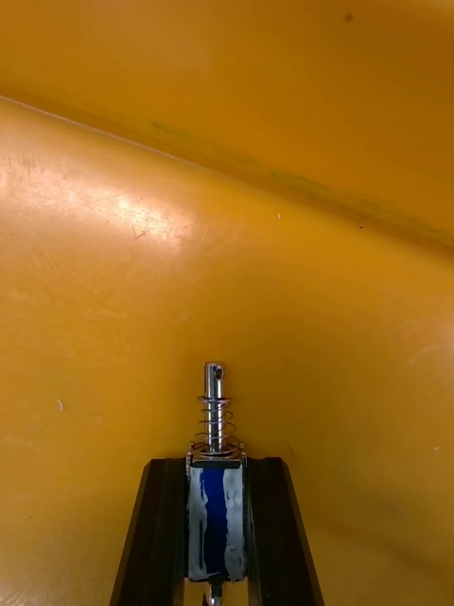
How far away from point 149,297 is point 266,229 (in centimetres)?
3.8

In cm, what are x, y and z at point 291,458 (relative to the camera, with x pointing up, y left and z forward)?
(-4.7, -2.1, 10.6)

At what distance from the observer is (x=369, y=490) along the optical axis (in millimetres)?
108

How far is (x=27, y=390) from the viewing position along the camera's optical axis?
0.10 metres

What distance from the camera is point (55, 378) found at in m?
0.10

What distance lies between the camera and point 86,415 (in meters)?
0.10

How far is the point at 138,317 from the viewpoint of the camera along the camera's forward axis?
103mm

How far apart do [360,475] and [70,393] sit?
86 millimetres

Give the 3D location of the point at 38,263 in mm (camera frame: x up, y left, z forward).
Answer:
(8, 49, 102)

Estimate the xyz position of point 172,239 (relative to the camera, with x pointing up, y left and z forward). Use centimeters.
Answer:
(1.5, 1.3, 10.4)

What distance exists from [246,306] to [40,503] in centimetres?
7.9

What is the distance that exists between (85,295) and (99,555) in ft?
0.24

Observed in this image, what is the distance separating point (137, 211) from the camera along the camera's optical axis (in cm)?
10.4

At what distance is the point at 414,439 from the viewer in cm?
10.9

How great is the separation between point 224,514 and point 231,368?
1.42 inches

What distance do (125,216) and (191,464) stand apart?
6.8 centimetres

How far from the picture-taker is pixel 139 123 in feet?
0.33

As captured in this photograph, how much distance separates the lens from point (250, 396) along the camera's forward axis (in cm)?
10.5
